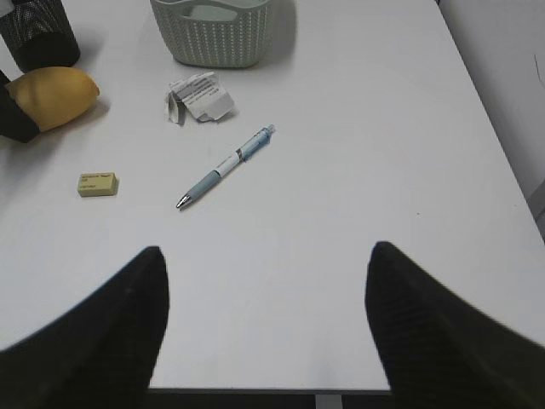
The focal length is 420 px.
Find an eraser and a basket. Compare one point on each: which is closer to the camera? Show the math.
Eraser: pixel (94, 183), depth ≈ 40.3 cm
Basket: pixel (207, 33), depth ≈ 48.1 cm
Comparison: 40.3 < 48.1
Answer: eraser
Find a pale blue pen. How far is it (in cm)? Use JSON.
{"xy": [260, 140], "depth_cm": 44.8}
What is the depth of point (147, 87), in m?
0.51
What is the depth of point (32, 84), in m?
0.43
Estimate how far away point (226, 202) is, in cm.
40.6
